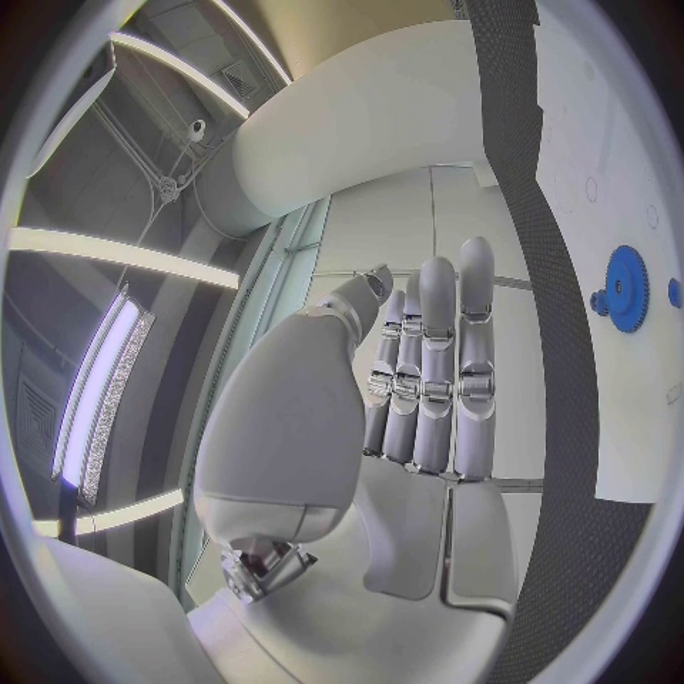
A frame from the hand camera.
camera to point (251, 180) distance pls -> The depth is 1.25 m.
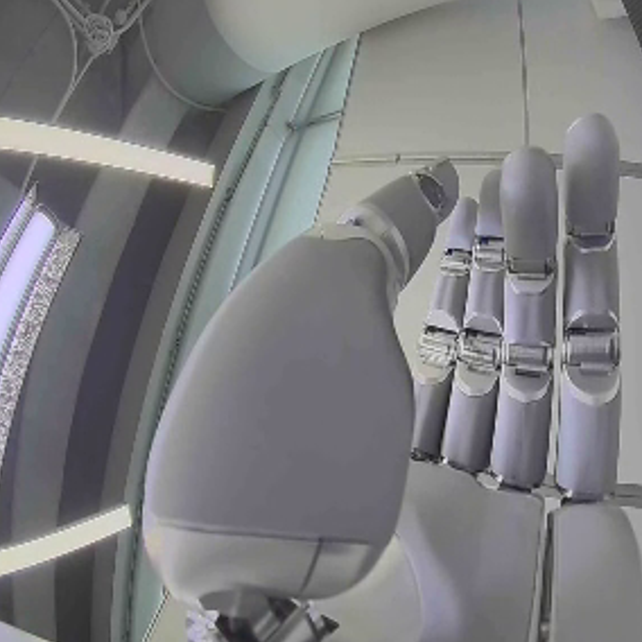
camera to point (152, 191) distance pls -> The depth is 1.87 m.
